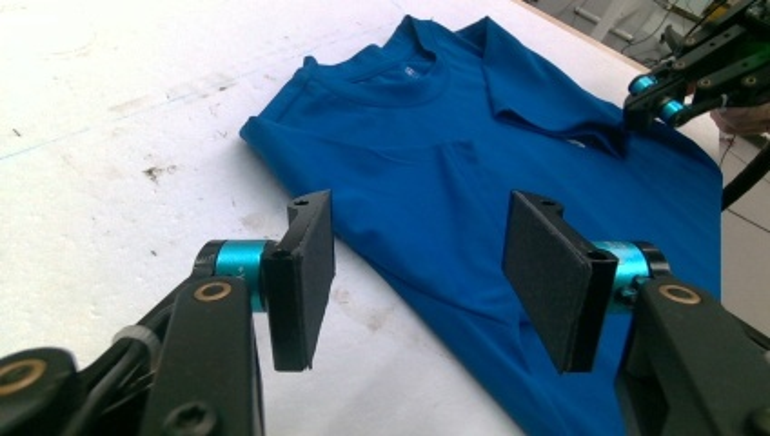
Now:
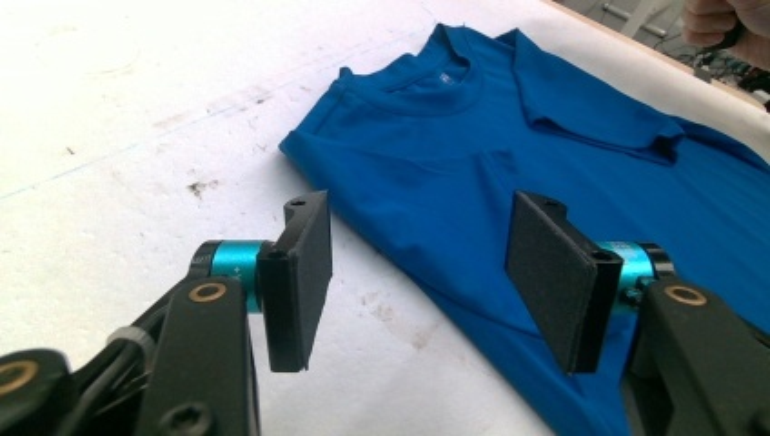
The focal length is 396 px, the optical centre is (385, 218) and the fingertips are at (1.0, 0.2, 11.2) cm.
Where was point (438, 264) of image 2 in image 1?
[395, 249]
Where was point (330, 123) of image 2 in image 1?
[293, 111]
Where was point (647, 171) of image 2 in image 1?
[601, 164]
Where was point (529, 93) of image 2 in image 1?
[495, 87]
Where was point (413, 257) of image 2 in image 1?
[370, 242]
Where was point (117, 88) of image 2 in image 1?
[70, 70]
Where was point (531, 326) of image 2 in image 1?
[487, 309]
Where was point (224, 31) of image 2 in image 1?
[187, 17]
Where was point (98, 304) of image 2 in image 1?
[44, 287]
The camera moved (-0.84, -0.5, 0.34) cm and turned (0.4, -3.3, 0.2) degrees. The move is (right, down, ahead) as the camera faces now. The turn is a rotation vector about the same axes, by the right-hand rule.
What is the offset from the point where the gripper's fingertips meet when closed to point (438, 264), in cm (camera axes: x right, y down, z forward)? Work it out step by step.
Match in image 1: (395, 249)
Lens distortion: small
Without the rotation = (395, 249) rotated by (-0.4, 3.3, -0.2) degrees = (418, 252)
Disparity in x = 418 - 438 = -20 px
Pixels from centre = 418 - 385 = 33 px
Depth = (focal length * move right - pixels from centre * move ahead) / disparity = (396 * (-0.84) - 33 * 0.34) / (-20) = (-332.64 - 11.22) / (-20) = -343.86 / (-20) = 17.2 cm
Right of the camera = (x - centre x) * depth / focal length = (438 - 385) * 17.2 / 396 = 2.3 cm
Down from the camera = (y - centre y) * depth / focal length = (264 - 218) * 17.2 / 396 = 2.0 cm
From the fingertips = (right, down, depth) - fingertips = (2.3, 2.0, 17.2) - (1.0, 0.2, 11.2) = (1.3, 1.8, 6.0) cm
If I closed now, would that point be between the fingertips? no
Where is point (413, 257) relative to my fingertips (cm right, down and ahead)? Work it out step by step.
Match in image 1: (370, 242)
Lens distortion: small
Without the rotation = (370, 242) rotated by (-0.4, 3.3, -0.2) degrees = (393, 245)
Disparity in x = 393 - 413 = -20 px
Pixels from centre = 393 - 385 = 8 px
Depth = (focal length * move right - pixels from centre * move ahead) / disparity = (396 * (-0.84) - 8 * 0.34) / (-20) = (-332.64 - 2.72) / (-20) = -335.36 / (-20) = 16.8 cm
Right of the camera = (x - centre x) * depth / focal length = (413 - 385) * 16.8 / 396 = 1.2 cm
Down from the camera = (y - centre y) * depth / focal length = (257 - 218) * 16.8 / 396 = 1.7 cm
From the fingertips = (right, down, depth) - fingertips = (1.2, 1.7, 16.8) - (1.0, 0.2, 11.2) = (0.2, 1.5, 5.6) cm
If I closed now, would that point be between the fingertips? no
